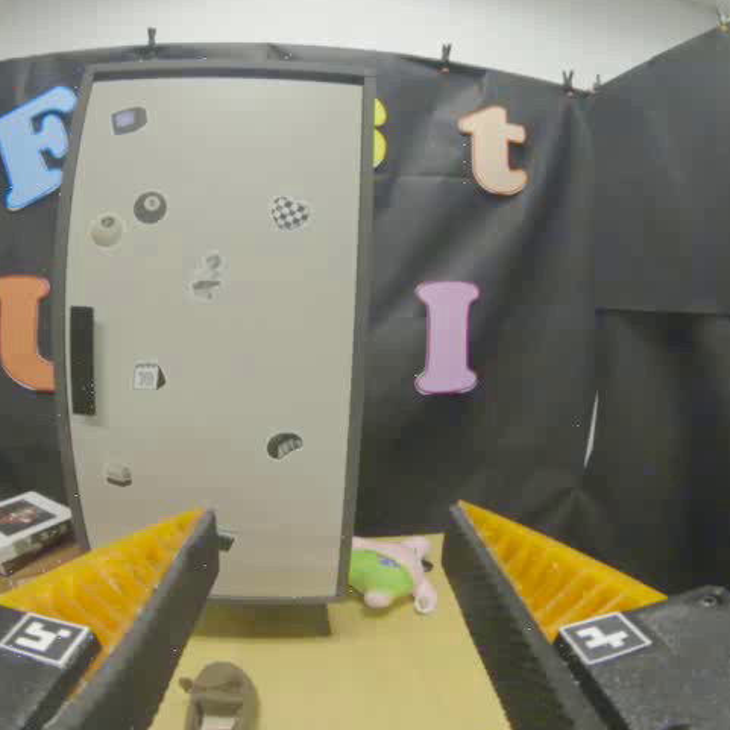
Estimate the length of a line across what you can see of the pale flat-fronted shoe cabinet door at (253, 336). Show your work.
Physical size: about 33.5 cm
Endpoints: (66, 329), (357, 340)
Size in the image = sqrt((357 - 66)^2 + (340 - 329)^2) = 291 px
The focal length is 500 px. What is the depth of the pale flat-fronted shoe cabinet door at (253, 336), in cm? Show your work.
Distance = focal length * physical size / size in the image = 500 * 33.5 / 291 = 57.6 cm
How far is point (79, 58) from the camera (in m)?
1.003
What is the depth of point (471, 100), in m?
1.122
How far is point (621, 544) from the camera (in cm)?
101.0
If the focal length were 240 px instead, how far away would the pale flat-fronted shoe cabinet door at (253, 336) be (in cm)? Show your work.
Distance = focal length * physical size / size in the image = 240 * 33.5 / 291 = 27.6 cm
